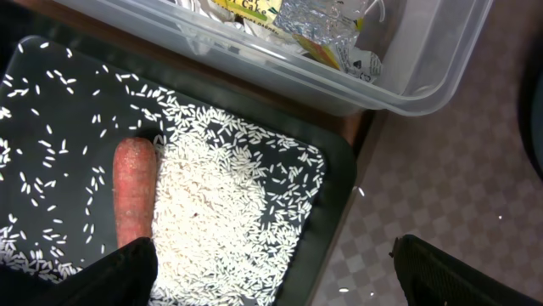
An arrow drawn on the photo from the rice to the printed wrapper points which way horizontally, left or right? right
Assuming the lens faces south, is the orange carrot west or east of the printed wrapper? east
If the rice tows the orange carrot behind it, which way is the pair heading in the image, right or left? right
